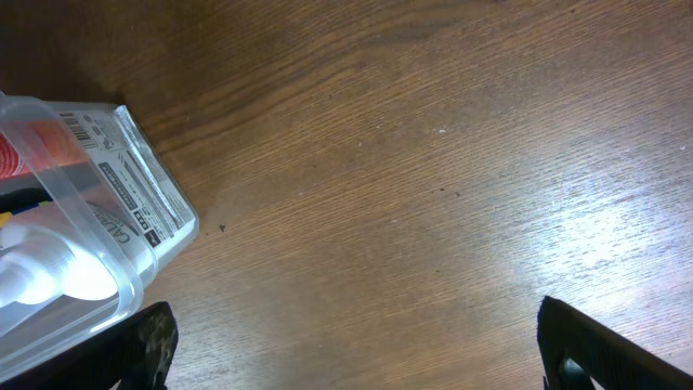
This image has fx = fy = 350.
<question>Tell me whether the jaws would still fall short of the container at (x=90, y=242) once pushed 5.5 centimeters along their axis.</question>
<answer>yep</answer>
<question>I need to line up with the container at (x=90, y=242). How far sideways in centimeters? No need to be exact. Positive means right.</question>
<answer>-12</answer>
